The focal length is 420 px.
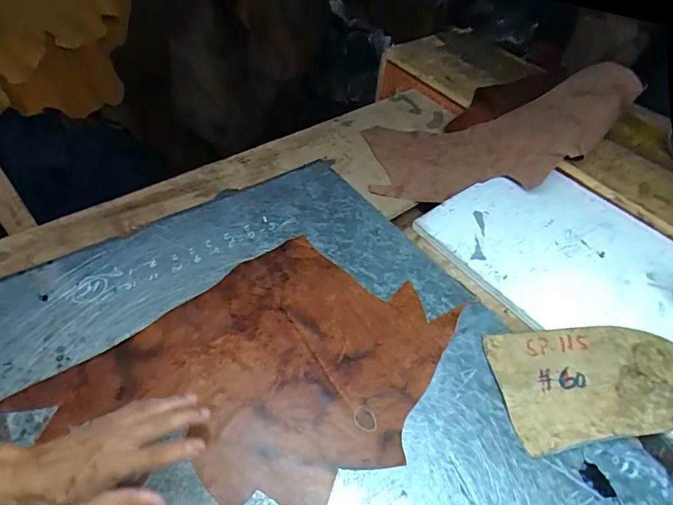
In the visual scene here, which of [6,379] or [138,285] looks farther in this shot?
[138,285]

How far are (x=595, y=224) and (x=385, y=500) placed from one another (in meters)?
0.561

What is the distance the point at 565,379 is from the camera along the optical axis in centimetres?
54.0

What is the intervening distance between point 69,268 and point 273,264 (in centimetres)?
27.9

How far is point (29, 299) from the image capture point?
55.0 centimetres

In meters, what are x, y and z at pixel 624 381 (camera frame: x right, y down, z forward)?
(0.367, 0.164, 0.540)

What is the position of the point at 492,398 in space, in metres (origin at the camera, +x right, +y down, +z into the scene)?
(0.194, 0.182, 0.529)

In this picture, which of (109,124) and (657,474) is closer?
(657,474)

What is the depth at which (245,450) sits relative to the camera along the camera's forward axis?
1.490 feet

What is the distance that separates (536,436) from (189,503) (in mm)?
392

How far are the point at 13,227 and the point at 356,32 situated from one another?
51.92 inches

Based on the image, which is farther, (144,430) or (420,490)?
(420,490)

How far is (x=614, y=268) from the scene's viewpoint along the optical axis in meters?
0.662

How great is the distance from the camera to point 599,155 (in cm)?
80.7

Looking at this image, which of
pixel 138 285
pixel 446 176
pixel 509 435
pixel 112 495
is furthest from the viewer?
pixel 446 176

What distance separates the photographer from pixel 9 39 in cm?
99.7

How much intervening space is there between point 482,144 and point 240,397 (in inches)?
24.98

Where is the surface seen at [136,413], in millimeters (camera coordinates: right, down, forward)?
(-200, 161, 422)

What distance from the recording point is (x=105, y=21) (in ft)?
3.548

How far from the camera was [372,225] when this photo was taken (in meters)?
0.705

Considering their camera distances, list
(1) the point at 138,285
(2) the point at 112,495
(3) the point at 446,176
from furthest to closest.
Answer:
(3) the point at 446,176
(1) the point at 138,285
(2) the point at 112,495

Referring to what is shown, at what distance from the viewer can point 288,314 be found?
572mm

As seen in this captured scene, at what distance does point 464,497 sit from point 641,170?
680 millimetres
